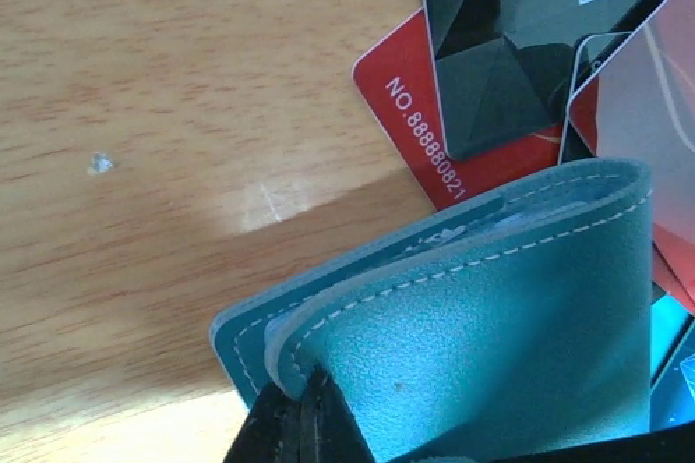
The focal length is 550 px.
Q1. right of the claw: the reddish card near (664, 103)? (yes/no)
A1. Yes

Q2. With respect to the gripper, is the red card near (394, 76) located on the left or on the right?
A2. Right

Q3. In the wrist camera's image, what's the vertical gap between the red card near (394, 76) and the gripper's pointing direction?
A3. Up: 5.5 cm

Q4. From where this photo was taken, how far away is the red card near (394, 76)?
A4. Roughly 8.6 cm

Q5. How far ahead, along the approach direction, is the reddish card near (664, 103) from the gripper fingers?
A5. Roughly 3.0 cm

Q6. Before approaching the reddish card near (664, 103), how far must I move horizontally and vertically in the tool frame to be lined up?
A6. Right: 6.8 cm; up: 4.7 cm

